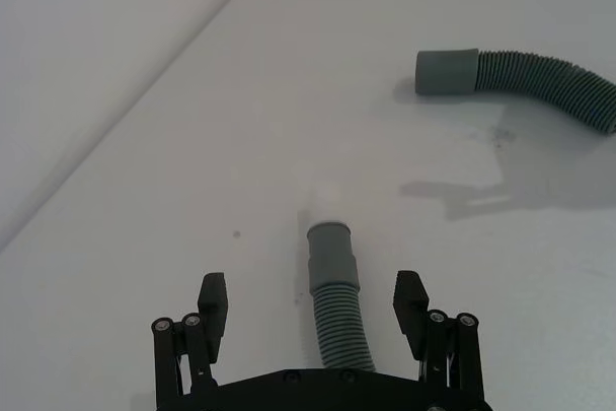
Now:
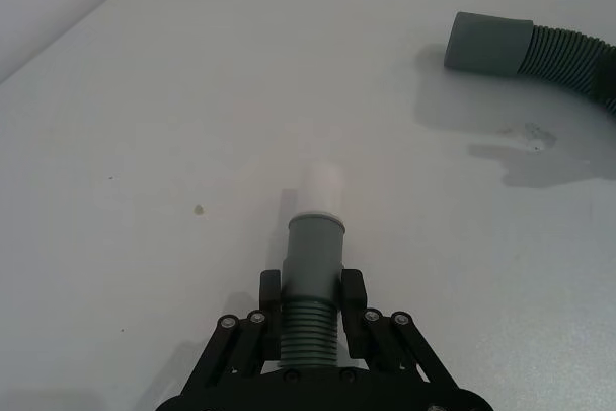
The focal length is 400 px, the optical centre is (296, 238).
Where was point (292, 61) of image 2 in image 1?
[294, 110]
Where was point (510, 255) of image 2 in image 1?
[486, 234]
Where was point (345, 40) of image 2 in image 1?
[336, 86]
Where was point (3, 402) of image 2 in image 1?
[110, 398]
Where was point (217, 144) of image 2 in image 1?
[243, 185]
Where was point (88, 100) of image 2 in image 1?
[140, 167]
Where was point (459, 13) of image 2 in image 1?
[419, 52]
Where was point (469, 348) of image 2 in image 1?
[460, 311]
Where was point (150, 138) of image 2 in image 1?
[191, 188]
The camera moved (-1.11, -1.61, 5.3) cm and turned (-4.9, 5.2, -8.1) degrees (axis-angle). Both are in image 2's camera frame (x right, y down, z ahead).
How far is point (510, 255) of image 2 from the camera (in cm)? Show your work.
Match in image 1: (486, 234)
Lens distortion: small
Corrected for the turn = (486, 234) rotated by (4.9, -5.2, 8.1) degrees = (445, 224)
Shift in x = 445 - 510 = -65 px
Pixels from centre = 445 - 296 = 149 px
Depth = (focal length × move right - pixels from centre × move ahead) / shift = (400 × (-1.11) - 149 × 5.3) / (-65) = (-444 - 789.7) / (-65) = -1233.7 / (-65) = 19.0 cm
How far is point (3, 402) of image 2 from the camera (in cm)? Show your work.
Match in image 1: (110, 398)
Lens distortion: small
Corrected for the turn = (110, 398) rotated by (4.9, -5.2, 8.1) degrees = (51, 336)
Shift in y = 336 - 402 = -66 px
Pixels from centre = 336 - 238 = 98 px
Depth = (focal length × move down - pixels from centre × move ahead) / shift = (400 × (-1.61) - 98 × 5.3) / (-66) = (-644 - 519.4) / (-66) = -1163.4 / (-66) = 17.6 cm
